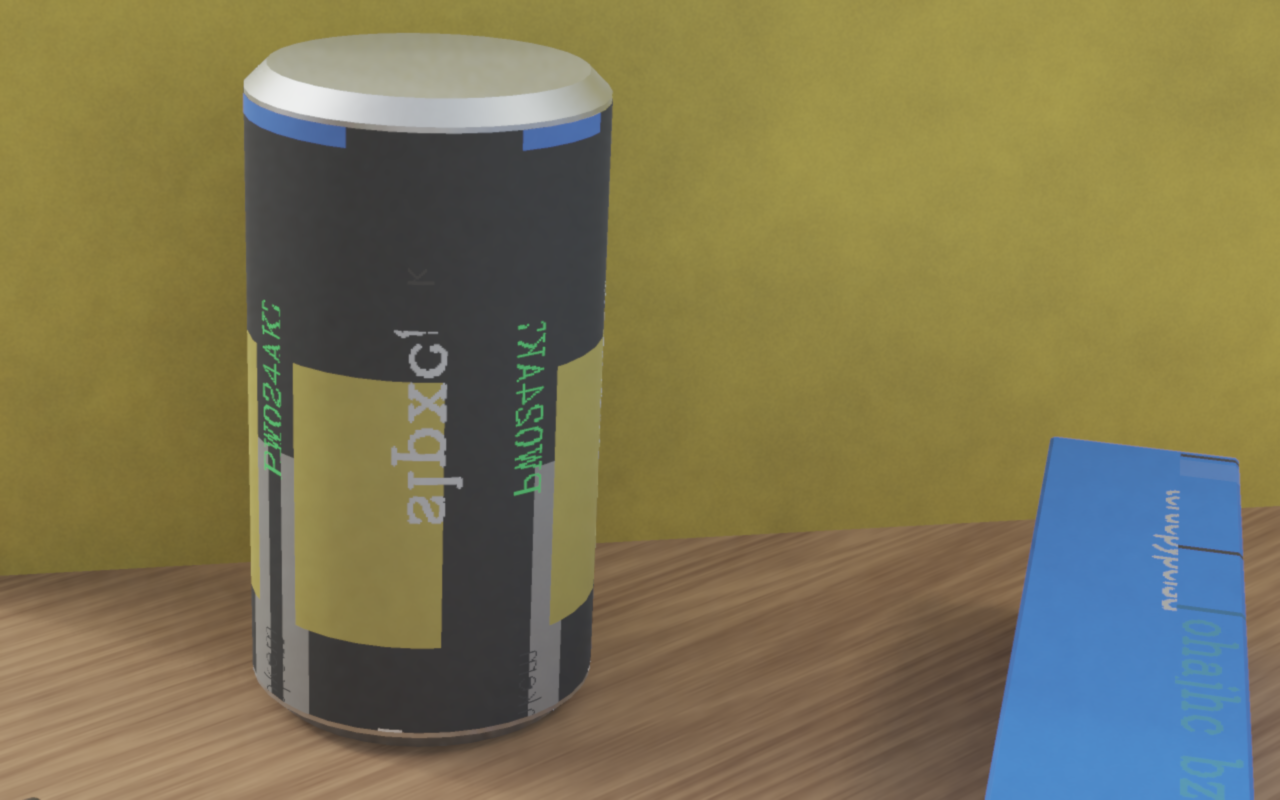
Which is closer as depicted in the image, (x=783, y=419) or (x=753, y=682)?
(x=753, y=682)

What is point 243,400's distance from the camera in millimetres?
480

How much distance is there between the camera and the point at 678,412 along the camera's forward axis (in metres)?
0.51

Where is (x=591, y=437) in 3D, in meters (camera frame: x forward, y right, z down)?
(0.418, -0.009, 0.007)

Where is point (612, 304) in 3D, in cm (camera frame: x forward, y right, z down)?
(49.2, -0.6, -2.1)

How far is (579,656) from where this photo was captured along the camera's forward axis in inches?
16.98

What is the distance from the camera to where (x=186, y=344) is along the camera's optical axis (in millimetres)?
473

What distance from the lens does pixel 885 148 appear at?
0.49 meters

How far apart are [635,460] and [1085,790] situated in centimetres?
19.3

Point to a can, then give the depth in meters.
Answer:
[424, 379], 0.390 meters

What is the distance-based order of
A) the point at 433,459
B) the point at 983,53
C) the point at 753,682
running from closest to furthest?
1. the point at 433,459
2. the point at 753,682
3. the point at 983,53

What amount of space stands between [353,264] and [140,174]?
0.09 meters

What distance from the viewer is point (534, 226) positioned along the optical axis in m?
0.39

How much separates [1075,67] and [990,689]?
0.14 meters

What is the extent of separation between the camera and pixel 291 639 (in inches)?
16.37

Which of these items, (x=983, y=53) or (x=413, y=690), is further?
(x=983, y=53)

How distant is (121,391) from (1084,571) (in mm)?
203

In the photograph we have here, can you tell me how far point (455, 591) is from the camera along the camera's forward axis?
15.92 inches
